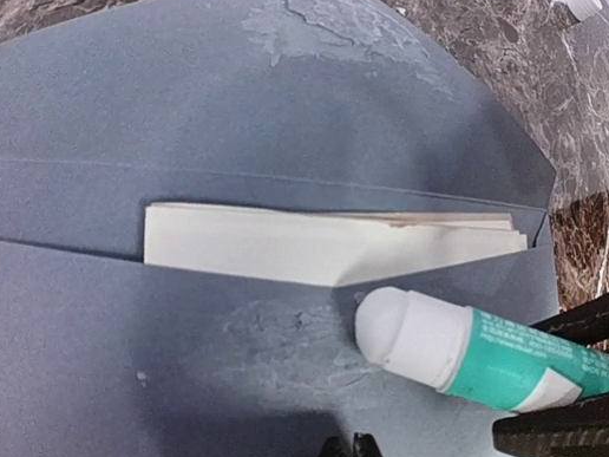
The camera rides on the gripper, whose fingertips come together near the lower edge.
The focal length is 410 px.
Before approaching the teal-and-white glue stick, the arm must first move 3.0 cm right and 2.6 cm up.
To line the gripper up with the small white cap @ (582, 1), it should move 18.4 cm right and 15.6 cm up.
